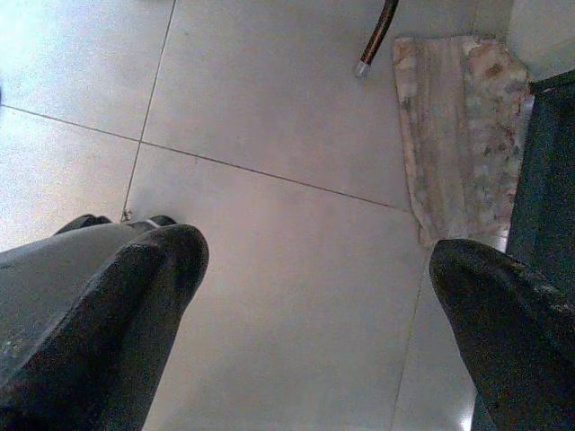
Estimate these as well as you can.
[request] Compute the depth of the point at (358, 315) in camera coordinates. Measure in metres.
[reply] 0.705 metres
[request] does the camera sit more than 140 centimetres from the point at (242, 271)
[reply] Nope
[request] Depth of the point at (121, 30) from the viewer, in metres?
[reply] 0.567 metres
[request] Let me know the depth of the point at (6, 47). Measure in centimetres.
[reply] 53.3 centimetres
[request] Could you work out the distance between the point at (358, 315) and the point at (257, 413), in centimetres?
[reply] 25.9 centimetres
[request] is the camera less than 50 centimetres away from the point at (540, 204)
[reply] Nope
